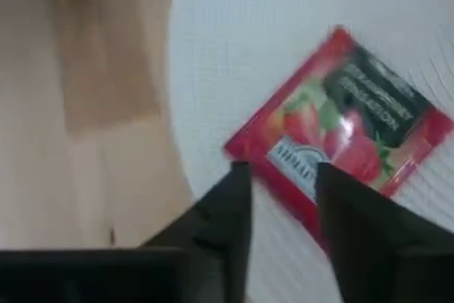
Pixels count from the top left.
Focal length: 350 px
Centering the tool tip on the red tea sachet calls for a sideways translation of 2.8 cm to the right.
The camera sees the red tea sachet at a depth of 14.9 cm.
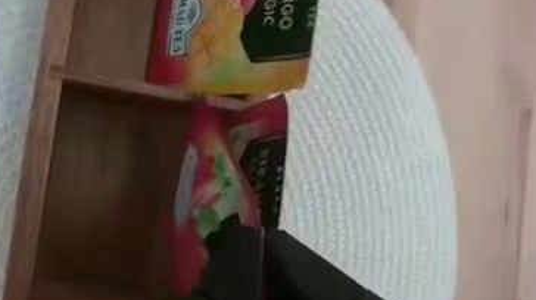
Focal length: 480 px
The camera sees the yellow-orange tea sachet at a depth of 16.7 cm.
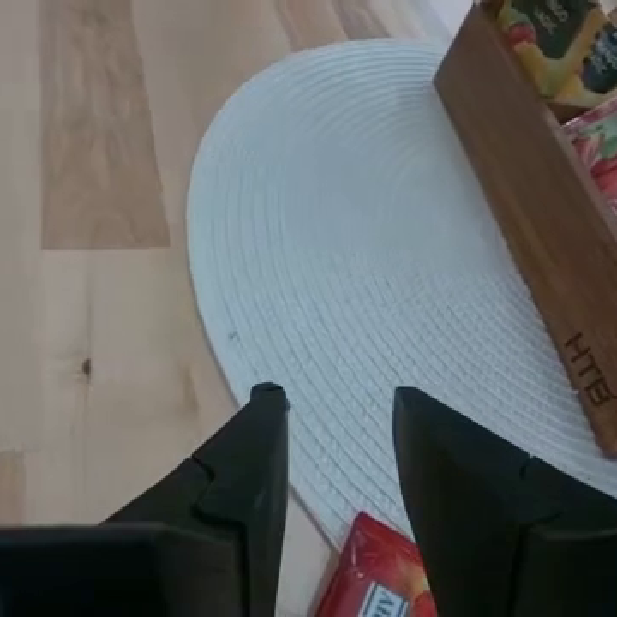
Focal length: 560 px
The camera sees the red tea sachet at [376, 575] at a depth of 15.2 cm.
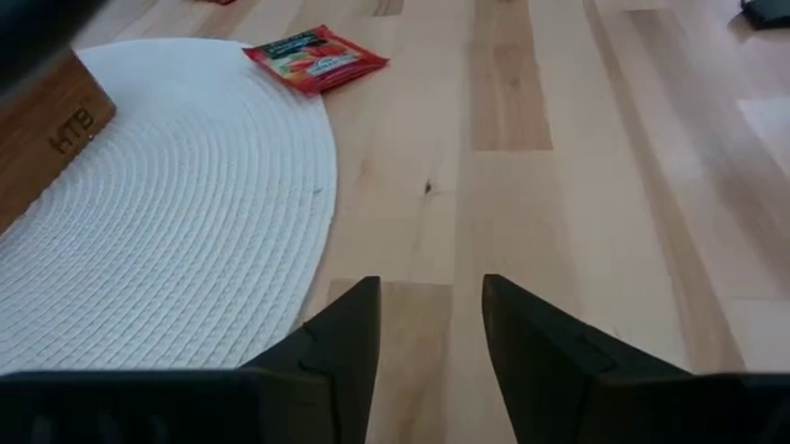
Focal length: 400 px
The camera sees the brown wooden box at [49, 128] at a depth of 20.8 cm.
